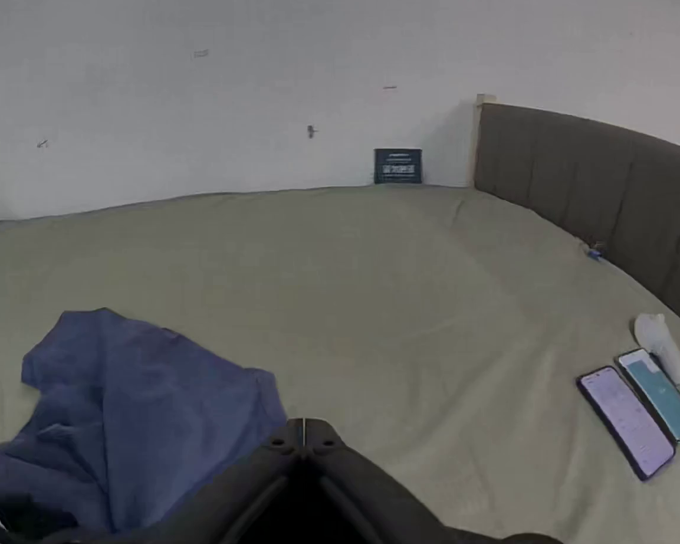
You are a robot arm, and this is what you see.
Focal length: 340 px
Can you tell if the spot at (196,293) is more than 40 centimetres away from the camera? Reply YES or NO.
YES
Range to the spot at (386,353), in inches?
Close to 15.6 inches.
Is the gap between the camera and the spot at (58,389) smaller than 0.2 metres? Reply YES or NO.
NO
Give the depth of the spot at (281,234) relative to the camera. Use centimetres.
Looks like 69.7 centimetres.
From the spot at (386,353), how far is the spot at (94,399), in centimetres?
approx 33.8 centimetres
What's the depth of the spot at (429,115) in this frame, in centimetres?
Looks like 108.0 centimetres.
